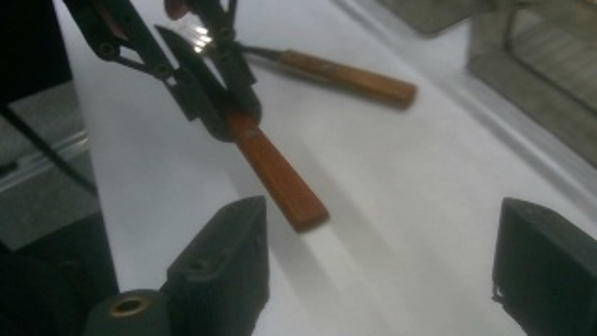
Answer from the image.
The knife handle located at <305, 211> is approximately 0.6 in in width.
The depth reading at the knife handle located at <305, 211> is 6.8 in.
